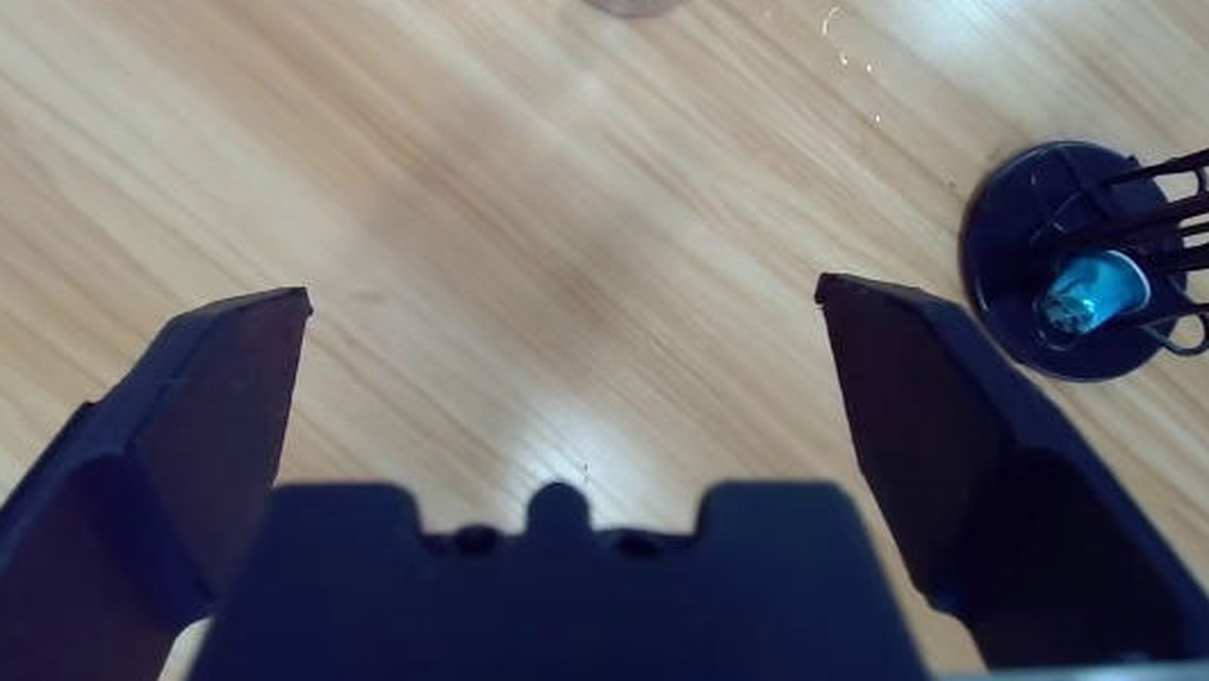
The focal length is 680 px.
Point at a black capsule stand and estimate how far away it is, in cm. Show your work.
Location: (1066, 201)
Edge pixels: (1110, 150), (1122, 371)
Size in the image = √((1122 − 1110)² + (371 − 150)²) = 221 px
True size ≈ 10.2 cm
Depth = focal length × true size ÷ size in the image = 680 × 10.2 ÷ 221 = 31.4 cm
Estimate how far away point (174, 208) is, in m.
0.280
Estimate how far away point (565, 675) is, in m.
0.044
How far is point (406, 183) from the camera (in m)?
0.290
